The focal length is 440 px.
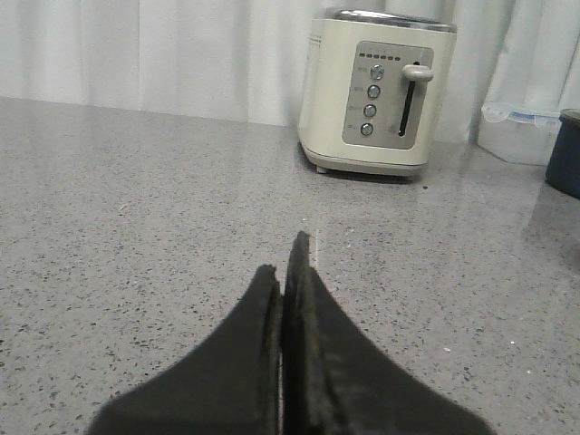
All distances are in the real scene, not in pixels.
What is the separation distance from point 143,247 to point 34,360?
12.0 cm

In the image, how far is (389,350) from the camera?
24.7 centimetres

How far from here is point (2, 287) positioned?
263 millimetres

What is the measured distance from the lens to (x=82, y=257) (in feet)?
0.996

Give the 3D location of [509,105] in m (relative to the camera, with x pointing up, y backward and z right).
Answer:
(0.151, -0.736, 0.360)

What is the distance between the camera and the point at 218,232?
35.9cm

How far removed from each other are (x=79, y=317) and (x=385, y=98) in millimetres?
364

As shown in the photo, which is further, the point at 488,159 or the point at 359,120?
the point at 488,159

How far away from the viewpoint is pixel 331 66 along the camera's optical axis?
479 millimetres

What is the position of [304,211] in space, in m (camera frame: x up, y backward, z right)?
(-0.013, -0.419, 0.013)

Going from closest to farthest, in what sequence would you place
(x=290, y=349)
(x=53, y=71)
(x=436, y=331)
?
1. (x=290, y=349)
2. (x=436, y=331)
3. (x=53, y=71)

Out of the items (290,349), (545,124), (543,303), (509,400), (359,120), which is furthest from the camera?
(545,124)

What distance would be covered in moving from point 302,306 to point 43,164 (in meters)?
0.455

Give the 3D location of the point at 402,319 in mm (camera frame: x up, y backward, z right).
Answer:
(-75, -274, 69)

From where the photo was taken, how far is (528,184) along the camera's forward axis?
58.3cm

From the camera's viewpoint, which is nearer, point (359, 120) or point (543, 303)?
point (543, 303)

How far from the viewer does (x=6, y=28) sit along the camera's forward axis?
2.274 feet

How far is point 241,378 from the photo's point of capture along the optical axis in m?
0.066

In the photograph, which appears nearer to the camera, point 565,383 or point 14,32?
point 565,383

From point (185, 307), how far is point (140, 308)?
0.025 meters

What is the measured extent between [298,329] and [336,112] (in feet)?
1.369

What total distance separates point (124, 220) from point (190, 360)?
0.314 meters

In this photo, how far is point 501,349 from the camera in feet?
0.846
